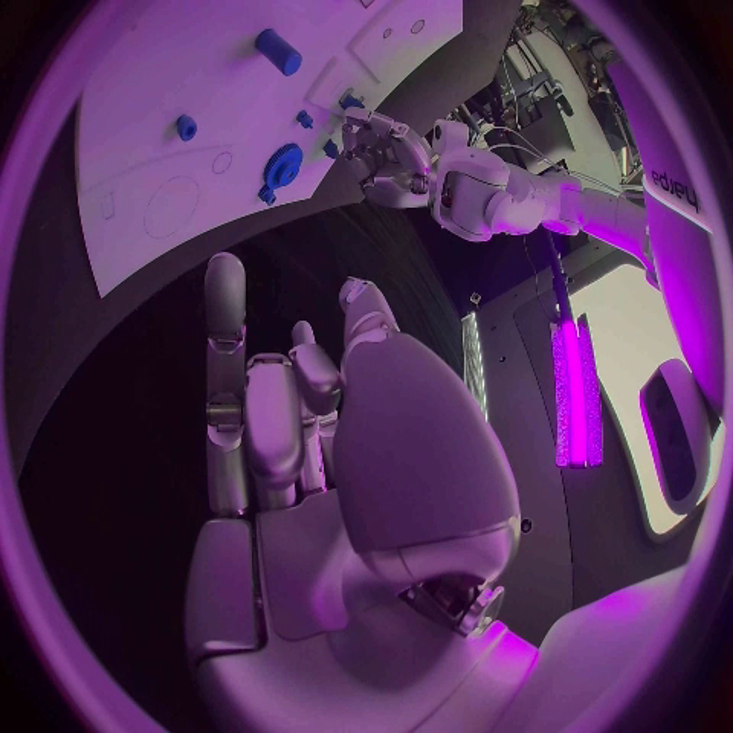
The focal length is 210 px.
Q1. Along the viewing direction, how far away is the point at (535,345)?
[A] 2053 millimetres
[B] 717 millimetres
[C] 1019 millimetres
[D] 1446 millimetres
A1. D

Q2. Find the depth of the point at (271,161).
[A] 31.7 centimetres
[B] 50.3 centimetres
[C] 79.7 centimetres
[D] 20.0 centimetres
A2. D

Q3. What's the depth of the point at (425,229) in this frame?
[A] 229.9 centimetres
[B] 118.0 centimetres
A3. A

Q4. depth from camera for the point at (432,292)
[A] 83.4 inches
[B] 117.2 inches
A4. A

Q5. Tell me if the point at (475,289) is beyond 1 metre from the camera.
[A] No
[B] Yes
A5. B

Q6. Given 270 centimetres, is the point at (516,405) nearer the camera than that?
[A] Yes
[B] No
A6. A

